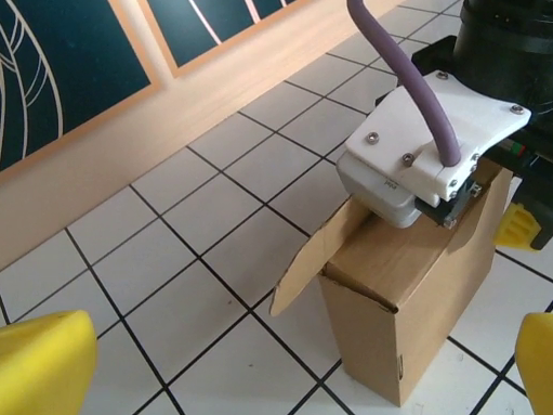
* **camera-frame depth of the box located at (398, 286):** 0.230 metres.
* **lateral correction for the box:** Right: 0.052 metres.
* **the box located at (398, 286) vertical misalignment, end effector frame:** Down: 0.082 metres.
